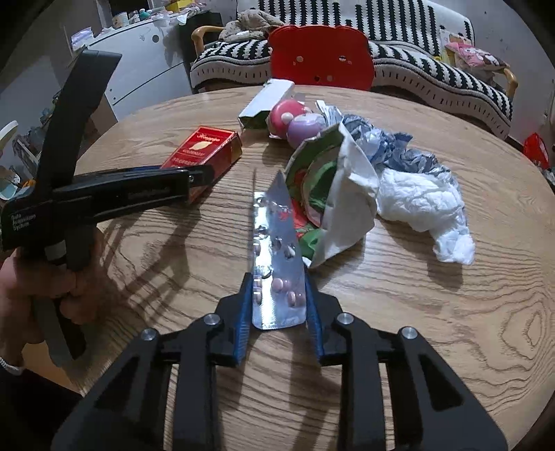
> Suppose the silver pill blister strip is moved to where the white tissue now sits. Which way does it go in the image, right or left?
right
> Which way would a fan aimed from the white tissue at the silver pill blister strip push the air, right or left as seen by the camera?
left
